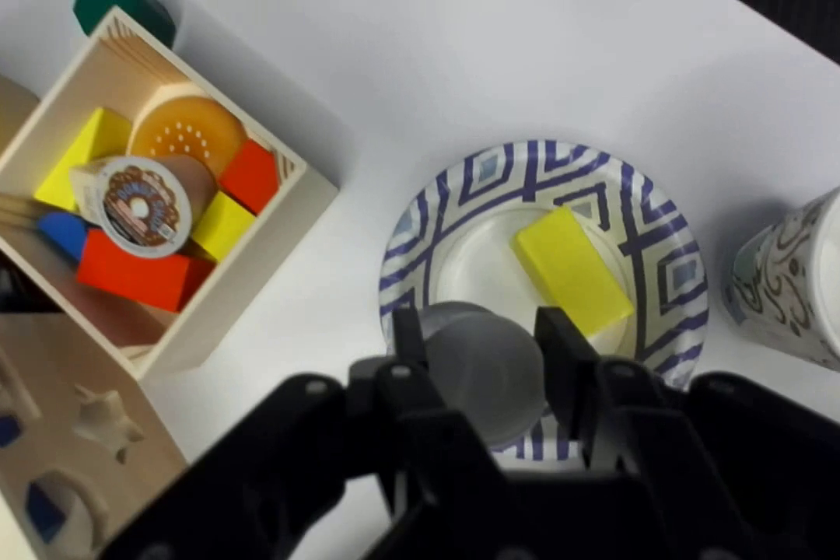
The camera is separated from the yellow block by 0.267 m.
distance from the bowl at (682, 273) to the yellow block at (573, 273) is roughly 0.047 m
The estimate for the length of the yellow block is 0.059 m.
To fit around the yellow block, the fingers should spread 0.031 m.
